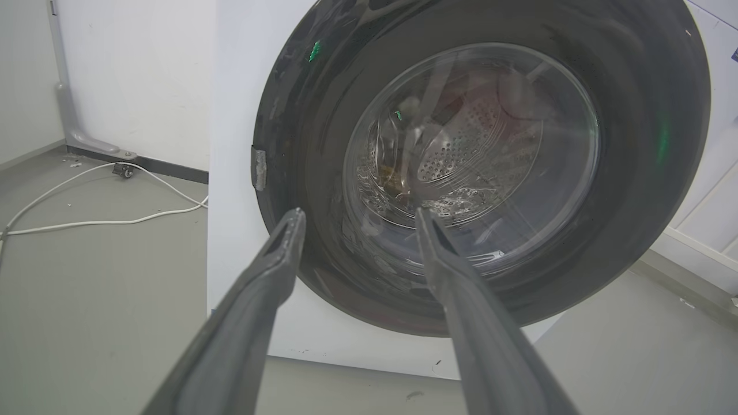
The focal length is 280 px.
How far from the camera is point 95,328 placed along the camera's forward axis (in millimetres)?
550

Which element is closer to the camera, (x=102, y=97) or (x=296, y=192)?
(x=296, y=192)

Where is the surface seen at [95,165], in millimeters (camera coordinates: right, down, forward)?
(-988, -118, 986)

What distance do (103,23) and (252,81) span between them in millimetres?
890

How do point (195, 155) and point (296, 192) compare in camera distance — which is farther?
point (195, 155)

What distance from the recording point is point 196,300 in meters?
0.67

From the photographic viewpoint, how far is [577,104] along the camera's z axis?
31.3 centimetres

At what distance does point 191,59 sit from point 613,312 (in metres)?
1.62

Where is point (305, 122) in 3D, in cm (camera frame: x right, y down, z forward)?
(-6.7, -8.0, 30.0)

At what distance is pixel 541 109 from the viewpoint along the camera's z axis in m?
0.34

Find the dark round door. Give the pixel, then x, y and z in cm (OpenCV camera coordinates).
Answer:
(300, 144), at (-7.5, -5.9, 31.2)

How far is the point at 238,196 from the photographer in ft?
1.20

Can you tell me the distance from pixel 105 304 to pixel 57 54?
80.0cm

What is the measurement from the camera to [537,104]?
0.34 m

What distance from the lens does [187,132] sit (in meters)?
0.96

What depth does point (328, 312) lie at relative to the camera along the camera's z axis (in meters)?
0.51

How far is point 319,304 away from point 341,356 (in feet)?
0.58

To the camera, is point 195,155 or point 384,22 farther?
point 195,155
